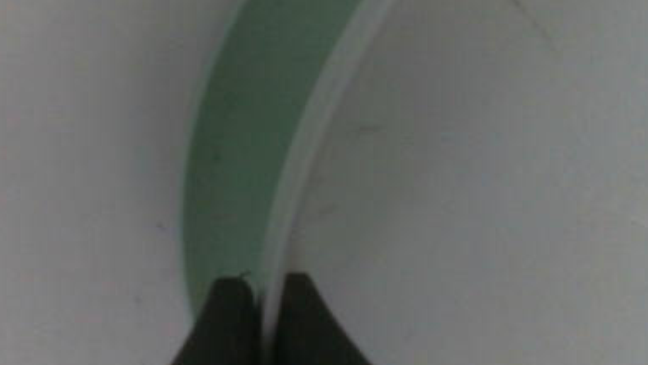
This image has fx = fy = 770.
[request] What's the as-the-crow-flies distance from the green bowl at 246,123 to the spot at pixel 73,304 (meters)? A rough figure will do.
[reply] 0.06 m
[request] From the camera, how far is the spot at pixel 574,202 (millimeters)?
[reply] 139 mm
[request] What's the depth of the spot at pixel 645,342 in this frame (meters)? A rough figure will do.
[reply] 0.15 m
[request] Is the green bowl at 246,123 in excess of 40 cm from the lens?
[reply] nope
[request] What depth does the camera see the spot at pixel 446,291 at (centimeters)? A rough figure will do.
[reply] 14 cm
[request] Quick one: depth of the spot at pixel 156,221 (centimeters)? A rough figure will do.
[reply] 19 cm
